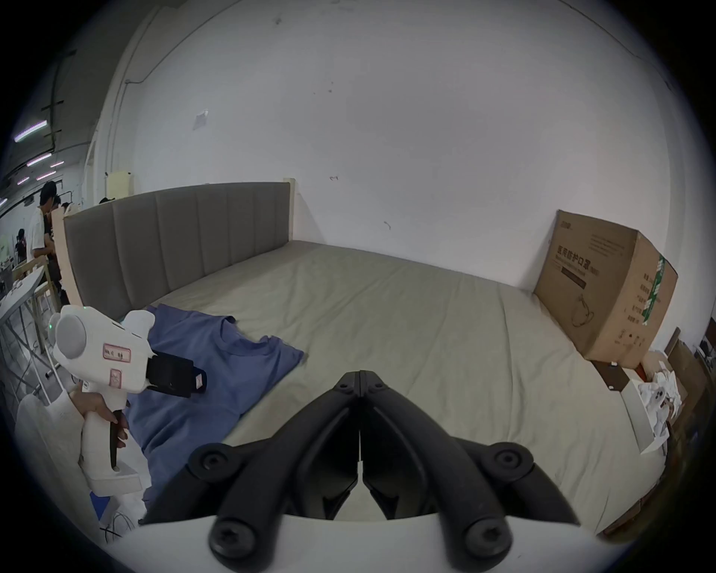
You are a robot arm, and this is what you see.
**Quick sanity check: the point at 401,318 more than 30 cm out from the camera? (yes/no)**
yes

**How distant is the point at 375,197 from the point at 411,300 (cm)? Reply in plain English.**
Taking depth into account, the point at 411,300 and the point at 375,197 are 62.8 cm apart.

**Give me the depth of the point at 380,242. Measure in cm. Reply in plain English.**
The point at 380,242 appears at a camera distance of 113.5 cm.

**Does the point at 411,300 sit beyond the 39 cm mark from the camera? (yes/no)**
yes

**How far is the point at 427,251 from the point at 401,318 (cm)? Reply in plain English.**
Between the point at 427,251 and the point at 401,318, the distance is 60.9 cm.

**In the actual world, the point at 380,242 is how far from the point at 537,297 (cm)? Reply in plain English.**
Taking depth into account, the point at 380,242 and the point at 537,297 are 93.2 cm apart.

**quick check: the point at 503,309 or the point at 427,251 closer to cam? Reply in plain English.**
Of the point at 503,309 and the point at 427,251, the lower depth value goes to the point at 503,309.

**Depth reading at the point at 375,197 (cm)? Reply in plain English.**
The distance between the lens and the point at 375,197 is 105.1 cm.

